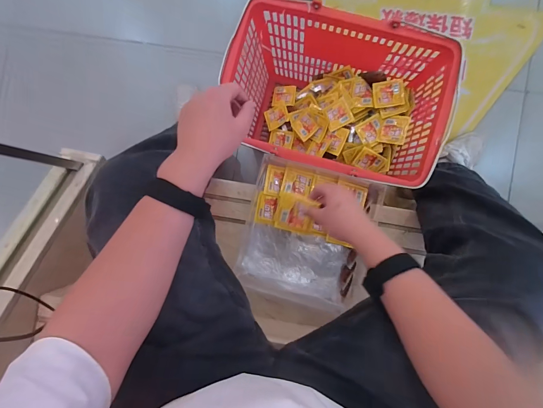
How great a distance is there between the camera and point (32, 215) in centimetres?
54.7

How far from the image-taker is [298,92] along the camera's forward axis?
2.747 ft

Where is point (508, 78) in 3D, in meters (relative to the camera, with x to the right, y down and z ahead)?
(0.675, -0.358, 0.807)

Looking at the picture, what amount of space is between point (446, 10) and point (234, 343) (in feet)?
3.423

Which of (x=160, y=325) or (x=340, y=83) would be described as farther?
(x=340, y=83)

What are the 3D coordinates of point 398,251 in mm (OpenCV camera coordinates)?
(164, 62, 365)

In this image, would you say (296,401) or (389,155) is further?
(389,155)

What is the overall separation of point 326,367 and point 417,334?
13.6 cm

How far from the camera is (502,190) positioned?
811 mm

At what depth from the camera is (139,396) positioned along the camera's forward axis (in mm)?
326

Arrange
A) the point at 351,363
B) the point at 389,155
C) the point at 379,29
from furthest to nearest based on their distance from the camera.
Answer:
the point at 389,155, the point at 379,29, the point at 351,363

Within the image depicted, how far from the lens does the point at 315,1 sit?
1.945 ft

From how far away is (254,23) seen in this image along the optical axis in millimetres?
651

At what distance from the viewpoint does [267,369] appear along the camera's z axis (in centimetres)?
39.3

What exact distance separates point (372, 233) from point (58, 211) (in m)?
0.600

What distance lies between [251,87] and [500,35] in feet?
2.361

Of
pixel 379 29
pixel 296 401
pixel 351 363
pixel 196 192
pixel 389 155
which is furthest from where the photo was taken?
pixel 389 155

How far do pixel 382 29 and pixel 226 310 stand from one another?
24.77 inches

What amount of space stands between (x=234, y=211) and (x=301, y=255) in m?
0.200

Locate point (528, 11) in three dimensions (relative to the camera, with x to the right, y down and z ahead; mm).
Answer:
(728, -544, 801)

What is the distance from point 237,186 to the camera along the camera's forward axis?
27.42 inches

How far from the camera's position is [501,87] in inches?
32.02
